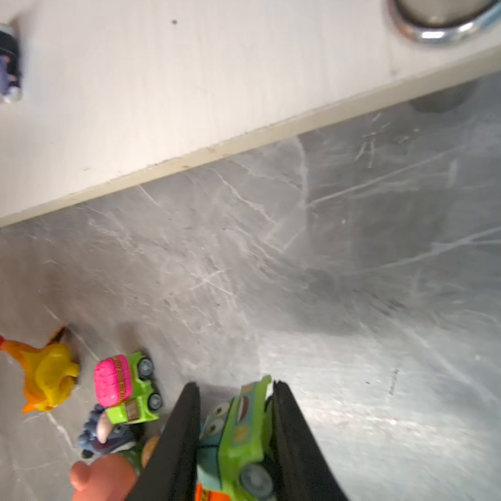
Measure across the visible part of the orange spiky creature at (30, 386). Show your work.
True size ~ 5.6 cm
Opposite edges: (26, 344), (33, 410)
Size in pixels = sqrt((33 - 26)**2 + (410 - 344)**2) = 66 px
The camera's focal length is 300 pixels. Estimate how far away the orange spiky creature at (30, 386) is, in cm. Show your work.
Distance = focal length * true size / size in pixels = 300 * 5.6 / 66 = 25.5 cm
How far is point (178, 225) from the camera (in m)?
0.211
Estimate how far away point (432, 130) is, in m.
0.132
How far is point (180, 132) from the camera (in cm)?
12.4
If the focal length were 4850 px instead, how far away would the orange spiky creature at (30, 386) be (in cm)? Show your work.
Distance = focal length * true size / size in pixels = 4850 * 5.6 / 66 = 411.5 cm
